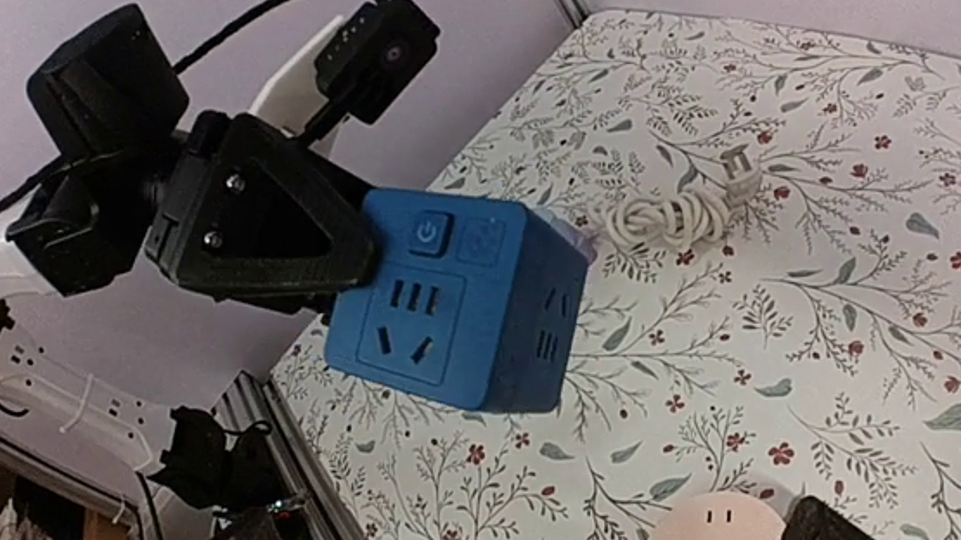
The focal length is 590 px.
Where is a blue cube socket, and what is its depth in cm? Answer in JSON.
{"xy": [463, 322], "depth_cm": 16.2}
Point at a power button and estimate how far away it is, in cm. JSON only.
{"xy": [428, 239], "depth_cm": 17.0}
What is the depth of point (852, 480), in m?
0.32
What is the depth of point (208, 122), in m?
0.20
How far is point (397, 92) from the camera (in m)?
0.25
